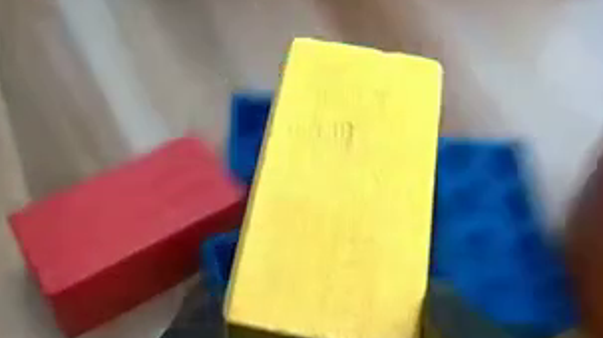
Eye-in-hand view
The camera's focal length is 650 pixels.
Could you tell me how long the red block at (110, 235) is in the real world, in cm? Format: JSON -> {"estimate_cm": 6.0}
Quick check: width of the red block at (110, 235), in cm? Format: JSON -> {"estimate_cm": 3.8}
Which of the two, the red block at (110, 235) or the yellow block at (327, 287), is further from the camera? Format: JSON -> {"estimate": "red block"}
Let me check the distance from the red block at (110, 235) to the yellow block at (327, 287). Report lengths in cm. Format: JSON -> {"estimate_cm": 9.0}
